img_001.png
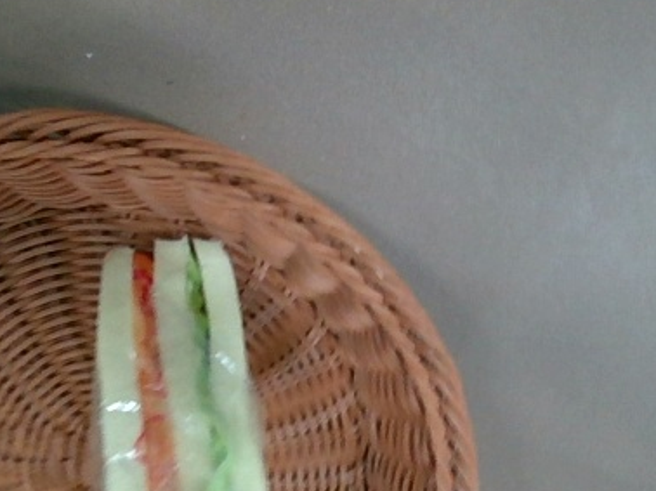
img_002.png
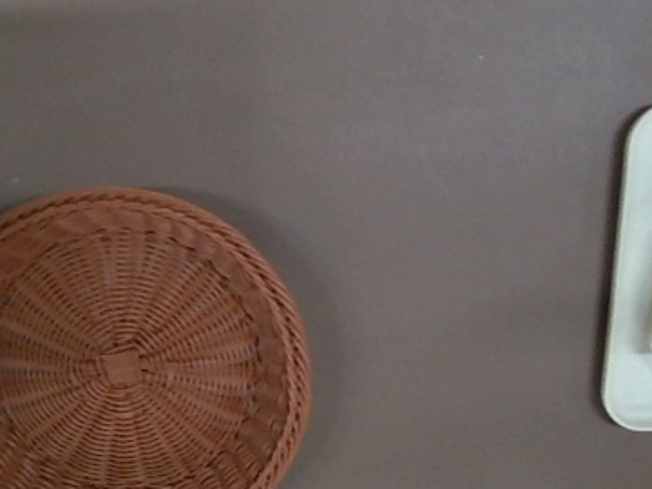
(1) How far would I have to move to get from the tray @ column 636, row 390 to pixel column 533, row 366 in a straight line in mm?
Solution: 87
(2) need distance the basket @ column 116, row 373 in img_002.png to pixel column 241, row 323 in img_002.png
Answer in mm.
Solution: 109
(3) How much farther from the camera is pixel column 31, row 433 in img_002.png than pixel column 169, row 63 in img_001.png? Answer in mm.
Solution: 276
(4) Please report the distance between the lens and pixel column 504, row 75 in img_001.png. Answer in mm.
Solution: 268
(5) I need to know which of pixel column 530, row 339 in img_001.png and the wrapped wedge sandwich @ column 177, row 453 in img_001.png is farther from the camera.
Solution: pixel column 530, row 339 in img_001.png
